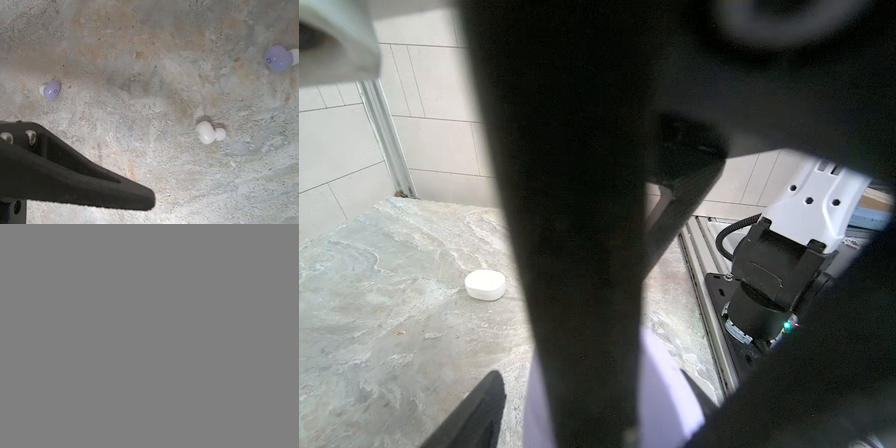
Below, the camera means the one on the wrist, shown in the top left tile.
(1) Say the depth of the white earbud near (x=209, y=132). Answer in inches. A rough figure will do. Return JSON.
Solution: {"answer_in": 11}
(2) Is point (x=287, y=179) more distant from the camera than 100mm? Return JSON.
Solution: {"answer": true}
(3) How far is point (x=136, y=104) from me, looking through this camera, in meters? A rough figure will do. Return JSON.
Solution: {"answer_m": 0.30}
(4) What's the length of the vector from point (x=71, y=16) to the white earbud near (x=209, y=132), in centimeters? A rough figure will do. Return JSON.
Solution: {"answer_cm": 20}
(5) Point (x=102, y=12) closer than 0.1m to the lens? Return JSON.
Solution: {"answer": false}
